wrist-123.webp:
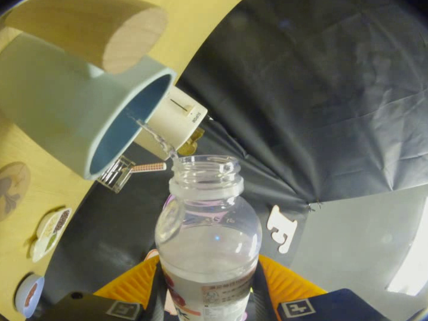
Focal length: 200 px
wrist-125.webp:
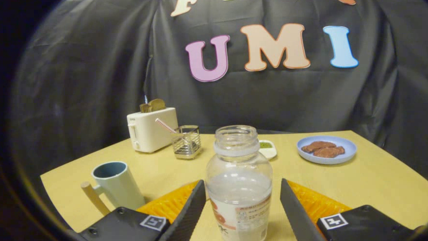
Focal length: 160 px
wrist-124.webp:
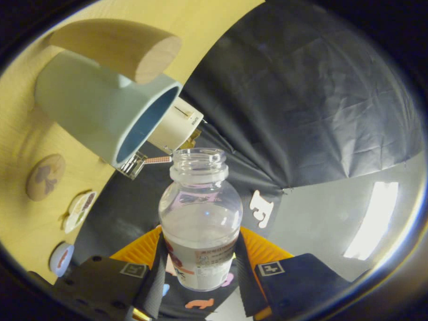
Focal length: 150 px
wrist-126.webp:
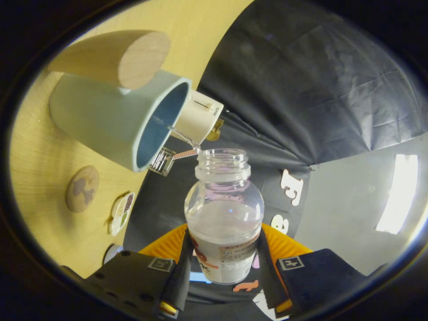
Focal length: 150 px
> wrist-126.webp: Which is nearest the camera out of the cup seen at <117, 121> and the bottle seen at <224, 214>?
cup
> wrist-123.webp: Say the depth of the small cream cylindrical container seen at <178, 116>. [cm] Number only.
44.6
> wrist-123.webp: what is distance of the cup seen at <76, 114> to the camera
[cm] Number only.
5.0
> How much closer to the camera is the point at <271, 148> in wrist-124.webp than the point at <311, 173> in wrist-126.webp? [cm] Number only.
20.8
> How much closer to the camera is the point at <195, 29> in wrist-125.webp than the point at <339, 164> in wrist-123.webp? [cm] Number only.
25.3
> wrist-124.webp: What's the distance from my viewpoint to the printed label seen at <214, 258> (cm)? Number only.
9.3
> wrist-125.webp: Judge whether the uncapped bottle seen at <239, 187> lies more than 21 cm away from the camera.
no
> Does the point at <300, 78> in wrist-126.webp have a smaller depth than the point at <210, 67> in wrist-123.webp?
yes
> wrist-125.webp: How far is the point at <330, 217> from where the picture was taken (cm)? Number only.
5.6
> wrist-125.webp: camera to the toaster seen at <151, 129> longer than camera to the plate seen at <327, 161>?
yes
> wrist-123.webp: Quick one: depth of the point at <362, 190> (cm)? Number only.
121.7
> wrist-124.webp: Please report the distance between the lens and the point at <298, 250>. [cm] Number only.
132.7
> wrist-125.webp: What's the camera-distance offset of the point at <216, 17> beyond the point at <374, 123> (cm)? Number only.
30.8
